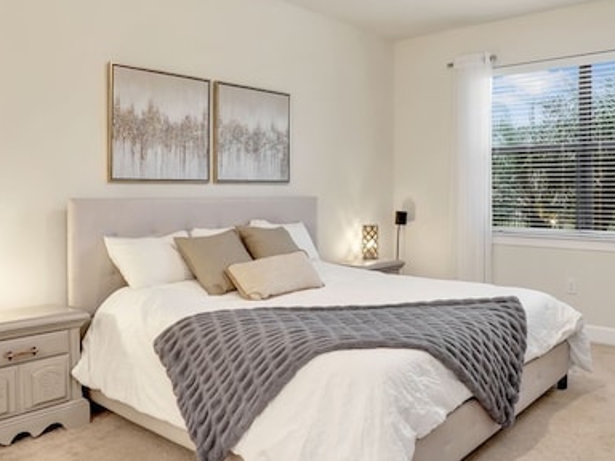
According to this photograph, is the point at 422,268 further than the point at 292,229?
Yes

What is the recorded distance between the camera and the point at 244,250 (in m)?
3.51

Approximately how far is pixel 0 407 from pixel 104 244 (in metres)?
0.96

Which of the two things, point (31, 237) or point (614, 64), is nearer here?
point (31, 237)

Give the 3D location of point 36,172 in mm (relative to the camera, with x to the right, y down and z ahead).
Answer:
(-1477, -328, 3197)

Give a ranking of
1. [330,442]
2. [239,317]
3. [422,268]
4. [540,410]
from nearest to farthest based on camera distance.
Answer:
[330,442], [239,317], [540,410], [422,268]

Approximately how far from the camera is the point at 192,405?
2.35m

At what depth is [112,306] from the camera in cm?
306

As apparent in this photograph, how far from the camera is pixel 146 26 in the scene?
359cm

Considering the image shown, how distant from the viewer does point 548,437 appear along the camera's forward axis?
273 centimetres

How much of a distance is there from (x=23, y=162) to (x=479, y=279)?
361cm

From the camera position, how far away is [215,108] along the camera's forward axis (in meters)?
3.97

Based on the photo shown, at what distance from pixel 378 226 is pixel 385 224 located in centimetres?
19

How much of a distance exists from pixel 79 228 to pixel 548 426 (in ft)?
8.93

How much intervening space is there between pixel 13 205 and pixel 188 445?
1.60 m

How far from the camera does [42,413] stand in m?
2.92

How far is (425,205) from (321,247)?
46.6 inches

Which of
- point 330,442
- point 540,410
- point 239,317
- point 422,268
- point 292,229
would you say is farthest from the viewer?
point 422,268

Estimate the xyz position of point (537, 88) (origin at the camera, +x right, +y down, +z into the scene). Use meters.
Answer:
(1.99, -1.23, 4.66)

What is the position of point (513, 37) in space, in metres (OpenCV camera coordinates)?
(1.80, -1.68, 4.69)

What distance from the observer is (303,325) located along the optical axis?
245 cm

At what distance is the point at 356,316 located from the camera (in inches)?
105

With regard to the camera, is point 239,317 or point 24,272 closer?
point 239,317
